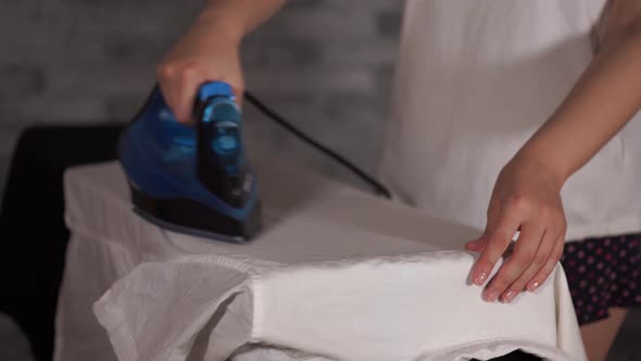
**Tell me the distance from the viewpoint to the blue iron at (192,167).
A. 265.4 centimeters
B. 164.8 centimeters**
B

